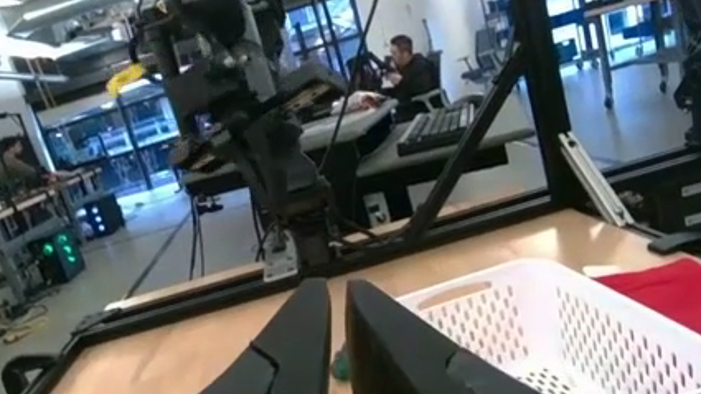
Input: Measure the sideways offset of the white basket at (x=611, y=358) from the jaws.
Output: Looks like 201 millimetres right.
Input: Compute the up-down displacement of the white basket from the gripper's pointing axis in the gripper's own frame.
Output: Looks like 154 millimetres down.
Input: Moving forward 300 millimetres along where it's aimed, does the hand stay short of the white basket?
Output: No
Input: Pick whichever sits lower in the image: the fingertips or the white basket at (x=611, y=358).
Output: In the image, the white basket at (x=611, y=358) appears lower than the fingertips.
